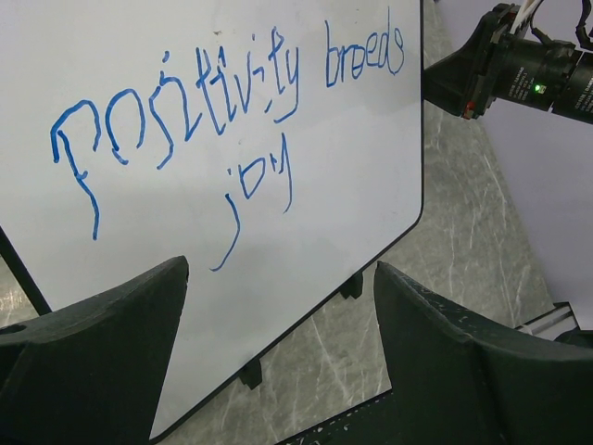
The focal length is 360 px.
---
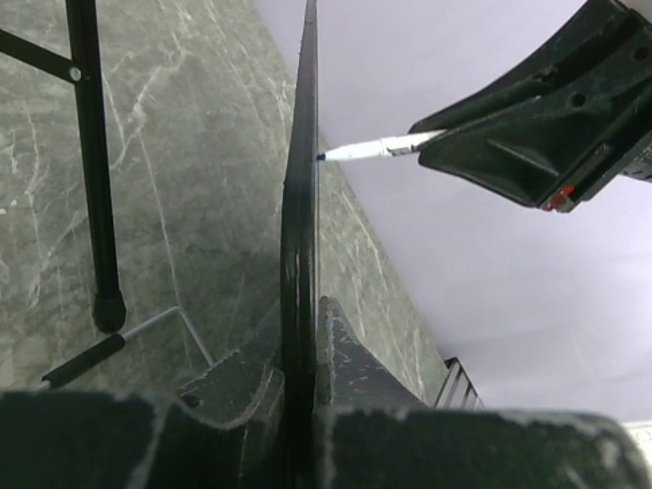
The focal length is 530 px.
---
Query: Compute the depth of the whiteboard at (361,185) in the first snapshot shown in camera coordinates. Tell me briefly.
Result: Maybe 37.8 centimetres.
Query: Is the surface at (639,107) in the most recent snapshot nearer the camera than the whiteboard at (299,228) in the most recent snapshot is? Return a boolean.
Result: False
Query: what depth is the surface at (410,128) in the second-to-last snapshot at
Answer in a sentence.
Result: I'd estimate 42.3 centimetres.
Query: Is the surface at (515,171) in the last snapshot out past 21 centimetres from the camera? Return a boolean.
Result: True
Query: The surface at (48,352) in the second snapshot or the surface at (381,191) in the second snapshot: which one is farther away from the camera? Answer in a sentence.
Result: I think the surface at (381,191) in the second snapshot.
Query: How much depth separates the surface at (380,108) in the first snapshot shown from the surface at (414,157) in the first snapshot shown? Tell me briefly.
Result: Roughly 7.3 centimetres farther from the camera.
